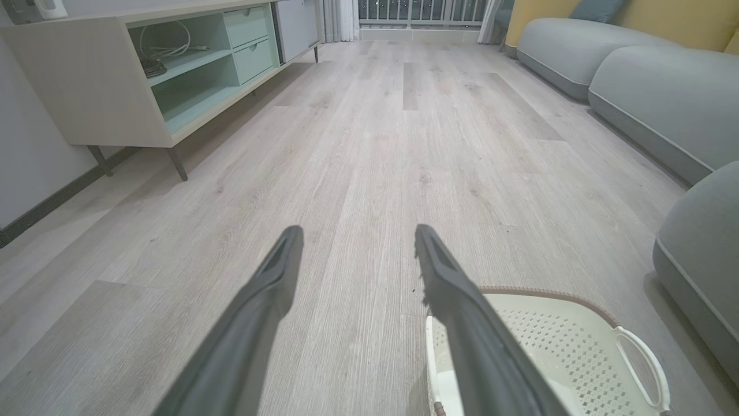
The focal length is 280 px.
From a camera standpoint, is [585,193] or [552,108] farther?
[552,108]

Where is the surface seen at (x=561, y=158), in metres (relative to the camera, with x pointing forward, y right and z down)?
(1.155, 0.811, -0.170)

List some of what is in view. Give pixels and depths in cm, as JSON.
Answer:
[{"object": "long low cabinet", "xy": [115, 74], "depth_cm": 76.5}, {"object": "basket", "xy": [577, 323], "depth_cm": 46.8}]

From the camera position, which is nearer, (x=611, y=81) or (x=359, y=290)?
(x=359, y=290)

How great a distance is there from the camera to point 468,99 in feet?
5.773

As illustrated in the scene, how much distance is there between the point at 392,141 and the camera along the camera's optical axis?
1.286 meters

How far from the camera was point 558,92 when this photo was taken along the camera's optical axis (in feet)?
6.128

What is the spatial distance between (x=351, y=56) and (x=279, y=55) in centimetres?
129.8

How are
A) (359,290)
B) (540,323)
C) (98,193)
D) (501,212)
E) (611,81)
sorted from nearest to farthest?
(540,323) → (359,290) → (501,212) → (98,193) → (611,81)

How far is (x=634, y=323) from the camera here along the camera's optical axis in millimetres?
581

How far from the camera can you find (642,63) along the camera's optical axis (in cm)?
120.1

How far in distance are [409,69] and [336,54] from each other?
0.935m

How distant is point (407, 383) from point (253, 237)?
0.556m

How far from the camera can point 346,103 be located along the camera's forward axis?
1.715m

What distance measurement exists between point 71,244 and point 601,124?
227.2 centimetres

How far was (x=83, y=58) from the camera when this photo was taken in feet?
2.476

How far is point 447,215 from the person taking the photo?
0.877 metres

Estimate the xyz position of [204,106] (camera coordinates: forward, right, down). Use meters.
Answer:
(1.136, -0.662, -0.378)
